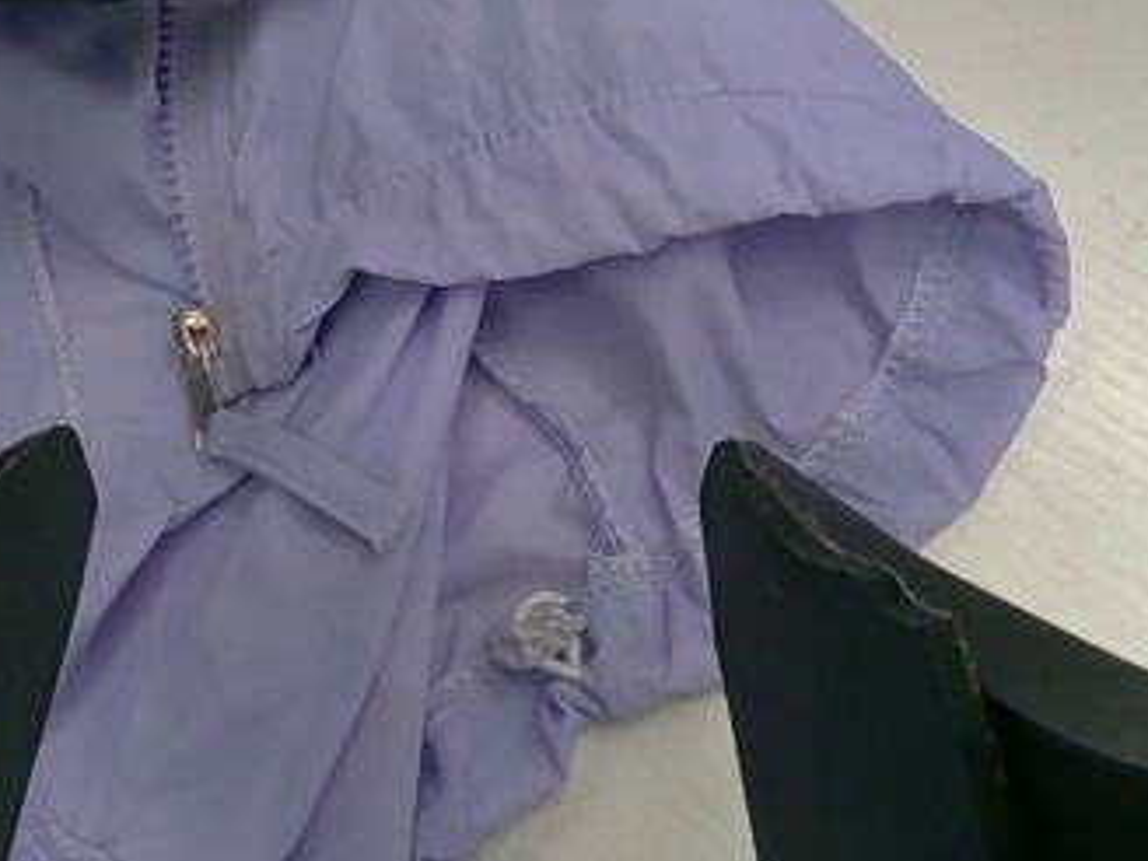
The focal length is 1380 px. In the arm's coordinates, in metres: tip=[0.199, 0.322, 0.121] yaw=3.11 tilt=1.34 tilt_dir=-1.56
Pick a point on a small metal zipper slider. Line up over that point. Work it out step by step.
Small metal zipper slider: at (194, 334)
Spot straight below the gripper: (524, 654)
Gap right in the picture ≈ -0.061 m
Gap up in the picture ≈ 0.062 m
Picture right, in the arm's axes = (cos(yaw), sin(yaw)) = (cos(3.11), sin(3.11)) = (-1.000, 0.032)
Picture up, in the arm's axes = (-sin(yaw), cos(yaw)) = (-0.032, -1.000)
Move = gap right × picture right + gap up × picture up = -0.061 × (-1.000, 0.032) + 0.062 × (-0.032, -1.000) = (0.059, -0.064) m
New position = tip + move = (0.199, 0.322) + (0.059, -0.064) = (0.258, 0.258) m
Distance to move = √(0.059² + (-0.064)²) = 0.087 m
Lined up before moving (within 0.02 m)? 0.087 ≥ 0.02, so no
